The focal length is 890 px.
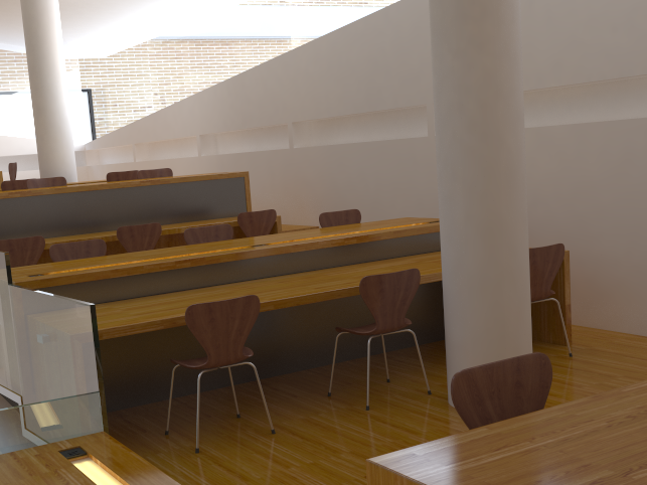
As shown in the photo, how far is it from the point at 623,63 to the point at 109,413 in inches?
150

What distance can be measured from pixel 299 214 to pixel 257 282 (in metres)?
4.06

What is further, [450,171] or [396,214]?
[396,214]

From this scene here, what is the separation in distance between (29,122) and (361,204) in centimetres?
816

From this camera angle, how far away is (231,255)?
17.2 feet

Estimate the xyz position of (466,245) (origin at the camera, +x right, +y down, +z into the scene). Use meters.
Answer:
(0.69, 0.01, 4.36)

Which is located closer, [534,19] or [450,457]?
[450,457]

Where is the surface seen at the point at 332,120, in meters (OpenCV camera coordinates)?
(0.08, -1.21, 8.93)

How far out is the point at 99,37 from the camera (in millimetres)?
13242

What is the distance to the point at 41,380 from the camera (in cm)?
430

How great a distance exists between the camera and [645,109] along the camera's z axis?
5942 mm

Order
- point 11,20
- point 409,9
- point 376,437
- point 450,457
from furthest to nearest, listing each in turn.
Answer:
point 11,20, point 409,9, point 376,437, point 450,457

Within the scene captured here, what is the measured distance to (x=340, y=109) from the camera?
331 inches

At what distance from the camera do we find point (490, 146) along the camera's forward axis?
4277mm

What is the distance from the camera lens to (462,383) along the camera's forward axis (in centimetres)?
253

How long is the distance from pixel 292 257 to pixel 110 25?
26.3 ft

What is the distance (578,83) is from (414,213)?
1997 mm

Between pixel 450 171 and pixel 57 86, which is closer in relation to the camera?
pixel 450 171

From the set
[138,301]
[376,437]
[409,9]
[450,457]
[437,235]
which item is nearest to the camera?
[450,457]

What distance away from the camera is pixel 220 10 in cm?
1041

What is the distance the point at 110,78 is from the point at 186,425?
10124 millimetres

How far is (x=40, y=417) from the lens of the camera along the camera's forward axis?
11.8ft

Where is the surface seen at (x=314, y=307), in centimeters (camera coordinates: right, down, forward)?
(-6, 40, 553)
